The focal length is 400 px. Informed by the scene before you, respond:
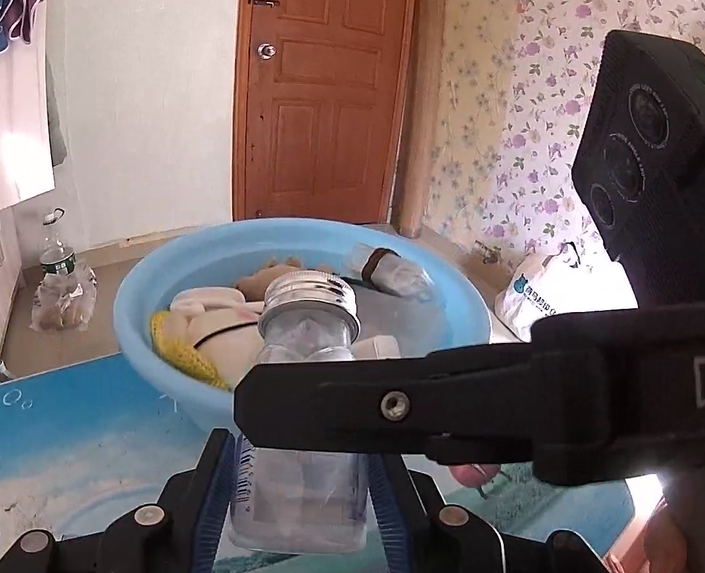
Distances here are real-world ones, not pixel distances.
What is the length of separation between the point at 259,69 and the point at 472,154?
1025 mm

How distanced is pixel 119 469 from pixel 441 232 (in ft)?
6.49

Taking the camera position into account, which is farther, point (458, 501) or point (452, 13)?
point (452, 13)

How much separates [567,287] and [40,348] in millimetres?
1778

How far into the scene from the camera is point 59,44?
0.96m

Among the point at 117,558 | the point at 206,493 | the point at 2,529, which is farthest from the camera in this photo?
the point at 2,529

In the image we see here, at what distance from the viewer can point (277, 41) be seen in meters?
1.45

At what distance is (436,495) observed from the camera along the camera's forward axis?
3.22 inches

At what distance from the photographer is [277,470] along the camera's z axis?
93mm

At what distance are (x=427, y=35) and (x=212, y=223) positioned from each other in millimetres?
1412

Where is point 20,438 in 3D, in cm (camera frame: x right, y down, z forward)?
(-25.1, 10.9, 20.6)

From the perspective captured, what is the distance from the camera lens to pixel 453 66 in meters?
1.70

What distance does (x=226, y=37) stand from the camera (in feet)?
4.37

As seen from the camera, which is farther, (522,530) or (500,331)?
(500,331)

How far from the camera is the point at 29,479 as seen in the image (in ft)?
0.59

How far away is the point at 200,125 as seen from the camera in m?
1.47

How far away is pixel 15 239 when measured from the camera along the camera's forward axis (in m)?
1.14

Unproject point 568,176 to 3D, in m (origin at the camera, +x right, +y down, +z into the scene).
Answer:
(0.868, -0.458, 1.377)

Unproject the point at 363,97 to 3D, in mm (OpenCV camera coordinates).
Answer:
(77, -933, 1801)

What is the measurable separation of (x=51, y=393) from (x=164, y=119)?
143.9 cm

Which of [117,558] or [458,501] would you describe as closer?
[117,558]

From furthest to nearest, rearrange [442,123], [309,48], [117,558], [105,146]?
[442,123] → [309,48] → [105,146] → [117,558]

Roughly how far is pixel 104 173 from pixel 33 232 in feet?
1.28
